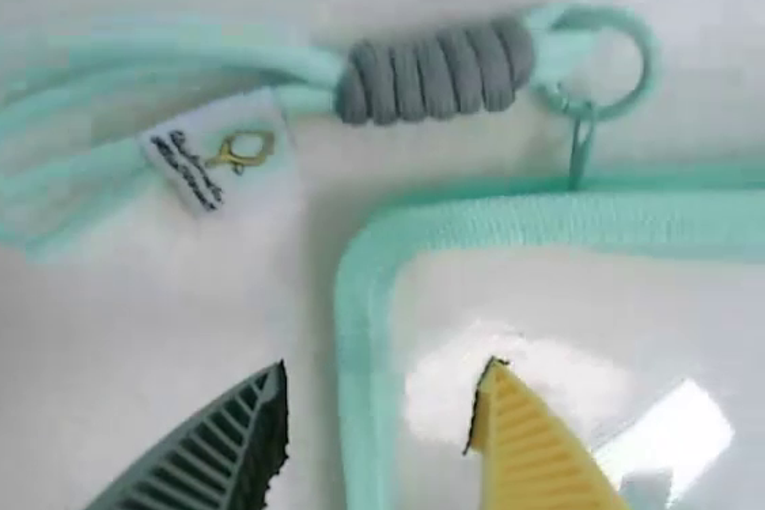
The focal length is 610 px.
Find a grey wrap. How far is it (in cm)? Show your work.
Location: (439, 71)
Edge pixels: (338, 87), (533, 59)
Size in pixels = sqrt((533 - 338)**2 + (87 - 59)**2) = 197 px
Actual size ~ 4.3 cm
Depth = focal length * actual size / size in pixels = 610 * 4.3 / 197 = 13.3 cm
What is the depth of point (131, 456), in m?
0.173
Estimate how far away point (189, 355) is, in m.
0.162
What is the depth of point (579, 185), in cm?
15.2
